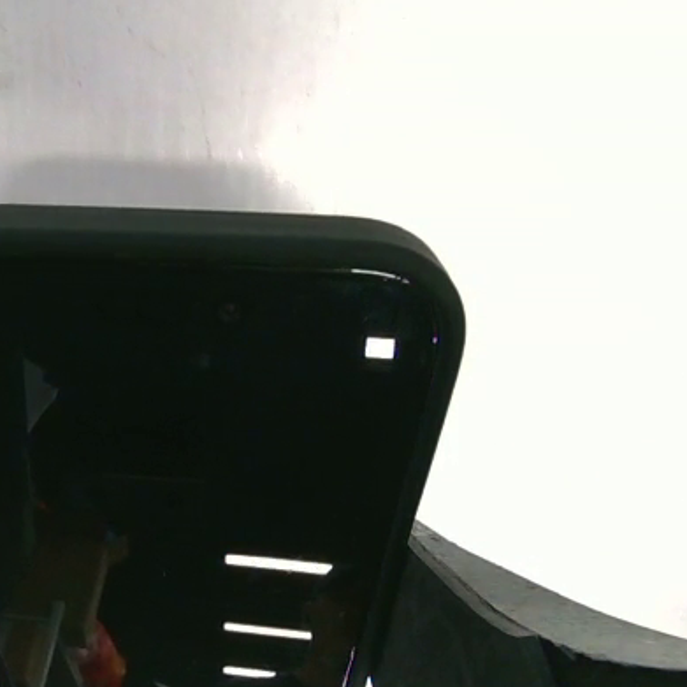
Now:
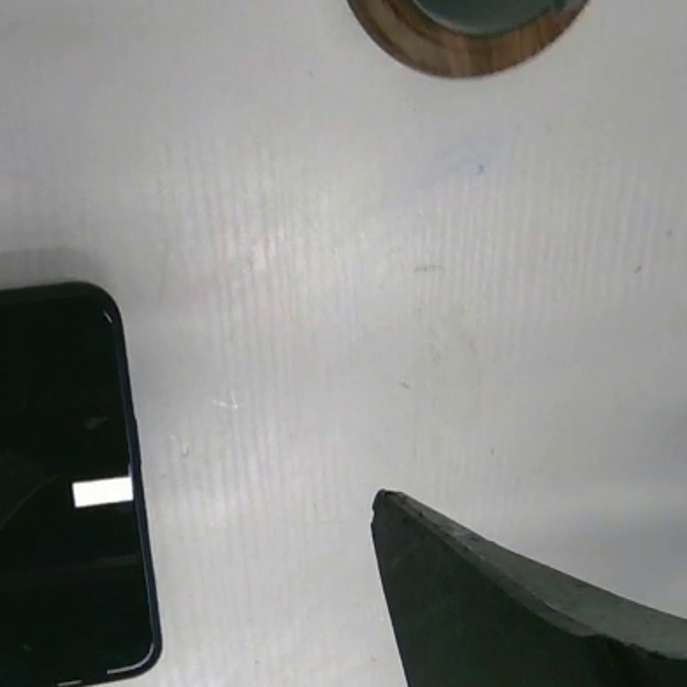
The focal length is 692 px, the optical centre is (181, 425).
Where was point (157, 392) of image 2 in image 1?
hidden
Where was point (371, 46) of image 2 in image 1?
out of view
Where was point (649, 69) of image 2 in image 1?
out of view
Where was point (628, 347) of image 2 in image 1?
out of view
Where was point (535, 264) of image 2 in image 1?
out of view
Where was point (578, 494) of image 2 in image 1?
out of view
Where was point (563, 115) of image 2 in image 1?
out of view
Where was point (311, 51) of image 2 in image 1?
out of view
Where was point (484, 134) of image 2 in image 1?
out of view
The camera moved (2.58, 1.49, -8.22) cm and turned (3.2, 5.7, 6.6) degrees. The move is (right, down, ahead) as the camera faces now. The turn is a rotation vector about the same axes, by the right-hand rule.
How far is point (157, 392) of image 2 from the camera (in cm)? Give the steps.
Same point in image 1: hidden, so can't triangulate
Depth ≈ 24.0 cm
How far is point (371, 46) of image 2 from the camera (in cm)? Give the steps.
Same point in image 1: out of view, so can't triangulate
Depth ≈ 21.6 cm
